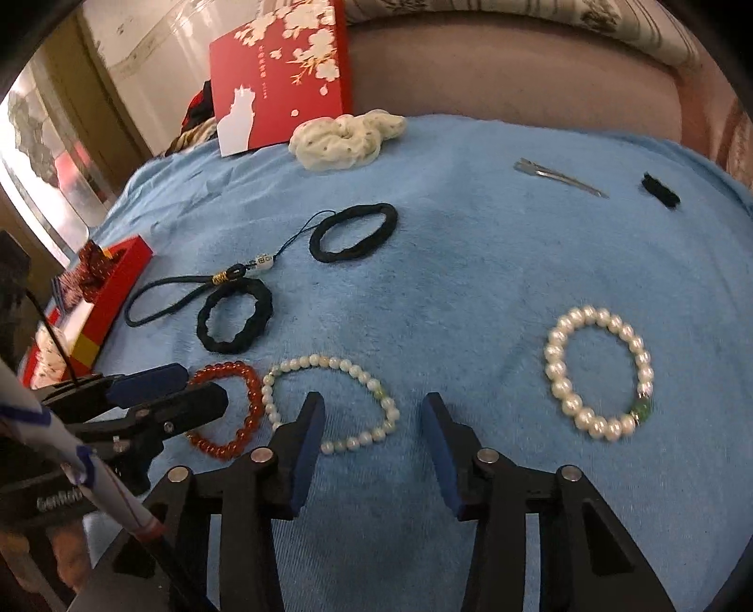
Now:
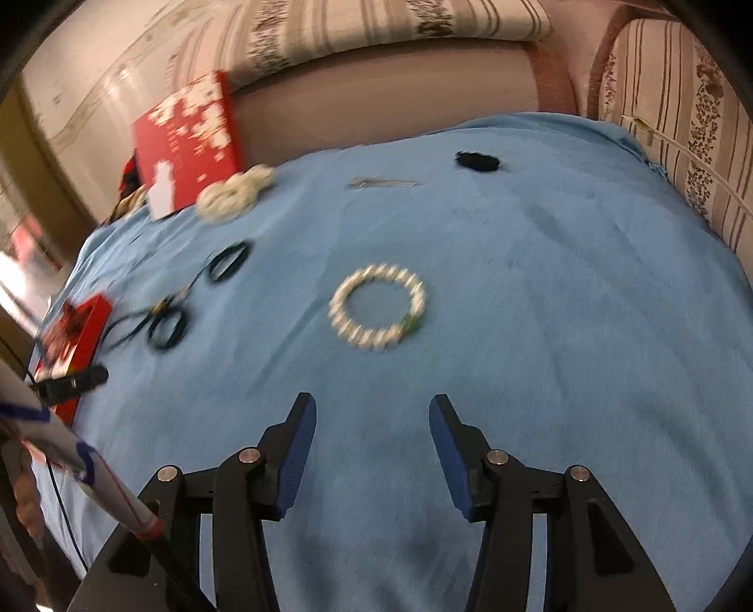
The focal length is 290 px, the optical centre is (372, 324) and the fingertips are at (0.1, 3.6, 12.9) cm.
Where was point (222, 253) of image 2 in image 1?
[338, 215]
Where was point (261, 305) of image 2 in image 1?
[424, 320]
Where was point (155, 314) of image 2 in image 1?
[216, 285]
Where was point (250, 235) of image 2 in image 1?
[381, 198]
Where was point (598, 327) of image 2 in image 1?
out of view
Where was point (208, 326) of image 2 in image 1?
[319, 327]
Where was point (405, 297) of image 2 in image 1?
[631, 364]
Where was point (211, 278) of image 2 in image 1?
[318, 249]
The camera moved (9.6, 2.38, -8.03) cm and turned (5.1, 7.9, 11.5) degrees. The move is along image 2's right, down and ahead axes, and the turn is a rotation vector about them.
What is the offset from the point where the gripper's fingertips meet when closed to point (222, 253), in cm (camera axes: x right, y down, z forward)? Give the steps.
In image 1: (338, 215)
Lens distortion: too large to triangulate
Depth by eye ≈ 26.7 cm
Right of the camera ≈ -15.6 cm
Down from the camera ≈ -7.4 cm
From the fingertips = (right, down, depth) - fingertips = (-15.6, -7.4, 26.7) - (0.1, 3.6, 12.9) = (-15.7, -11.0, 13.8) cm
If I closed now, would that point be between the fingertips? no
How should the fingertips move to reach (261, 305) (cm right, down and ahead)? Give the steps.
In image 1: (424, 320)
Lens distortion: small
With the camera's turn undone = (424, 320) rotated by (-5.1, -7.9, -11.5) degrees = (385, 339)
Disparity in x = 385 - 261 = 124 px
Pixels from centre = 385 - 372 = 13 px
Depth = (focal length × move right - pixels from centre × move ahead) / disparity = (290 × 9.6 - 13 × (-8.03)) / 124 = (2784 - (-104.39)) / 124 = 2888.39 / 124 = 23.3 cm
Right of the camera ≈ -9.3 cm
Down from the camera ≈ -1.6 cm
From the fingertips = (right, down, depth) - fingertips = (-9.3, -1.6, 23.3) - (0.1, 3.6, 12.9) = (-9.4, -5.2, 10.4) cm
If I closed now, would that point be between the fingertips? no
